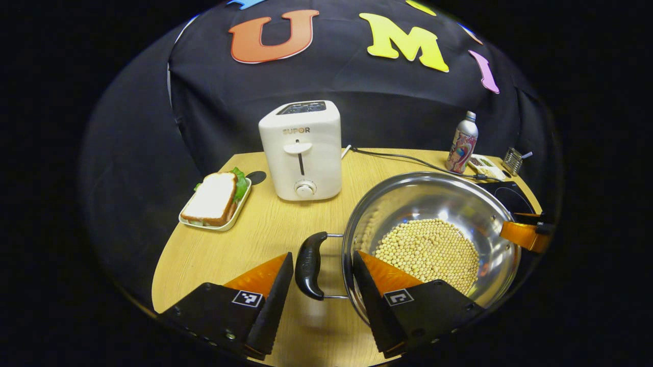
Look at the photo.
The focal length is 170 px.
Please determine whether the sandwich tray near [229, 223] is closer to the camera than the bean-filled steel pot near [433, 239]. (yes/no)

no

